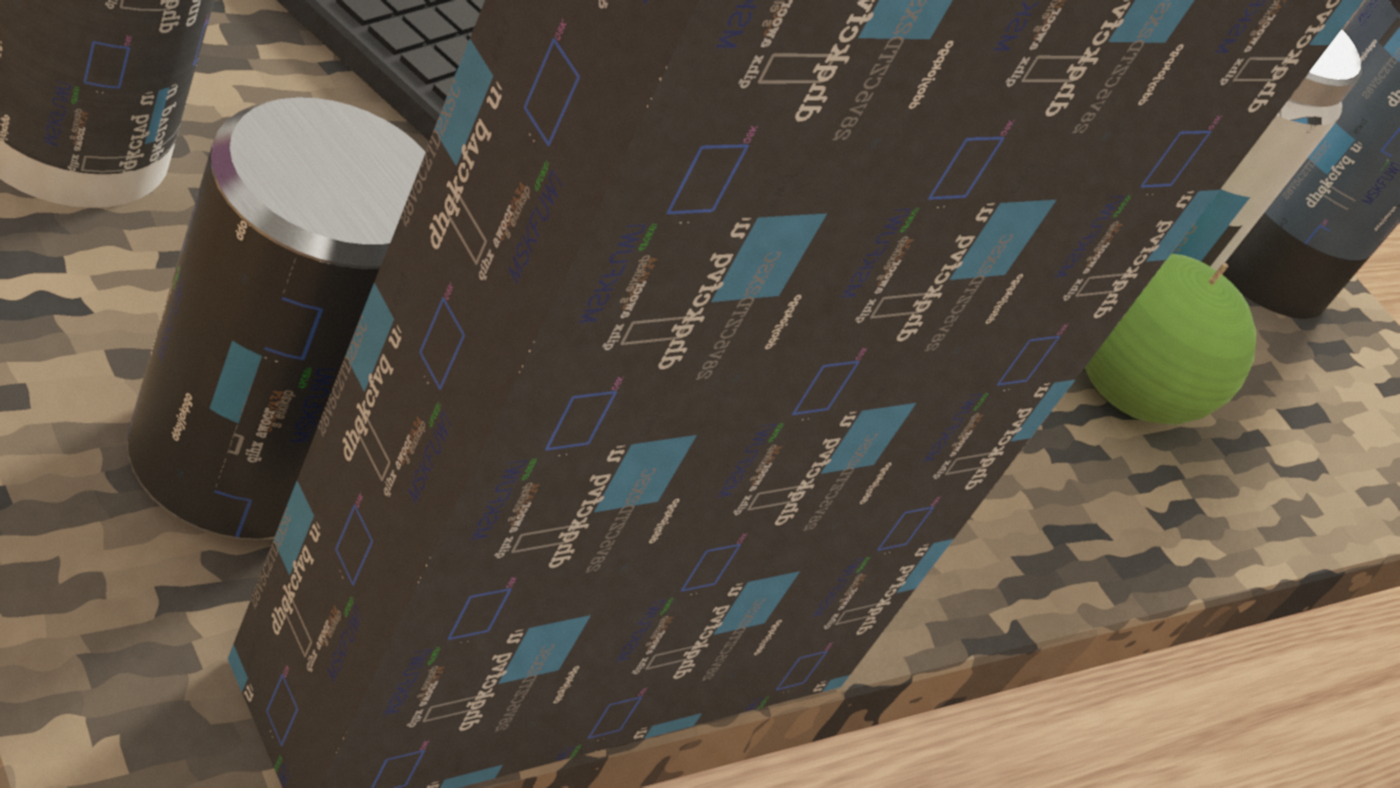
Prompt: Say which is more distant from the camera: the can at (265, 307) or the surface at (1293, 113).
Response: surface at (1293, 113)

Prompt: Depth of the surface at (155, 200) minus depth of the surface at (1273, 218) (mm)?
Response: -232

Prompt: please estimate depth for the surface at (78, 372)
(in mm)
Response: 575

